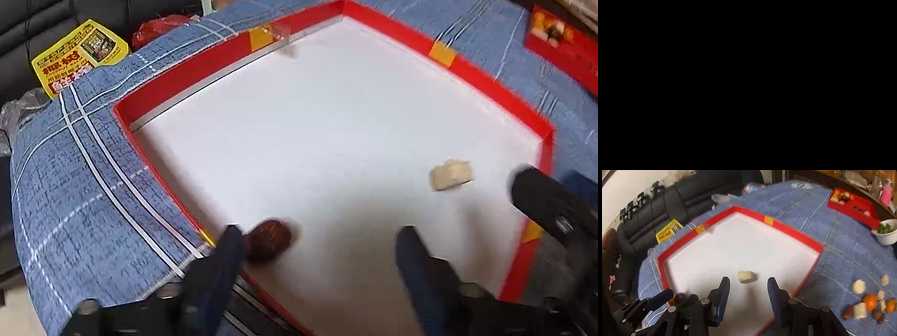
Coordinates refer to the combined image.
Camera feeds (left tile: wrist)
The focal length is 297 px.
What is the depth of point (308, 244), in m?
0.15
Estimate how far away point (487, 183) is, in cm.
19.2
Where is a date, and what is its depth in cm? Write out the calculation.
Pixel: (268, 240)
Endpoints: (256, 226), (278, 257)
Span in pixels = √((278 - 256)² + (257 - 226)²) = 38 px
Physical span ≈ 1.8 cm
Distance from the camera = focal length · physical span / span in pixels = 297 · 1.8 / 38 = 14.1 cm
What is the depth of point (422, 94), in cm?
24.2
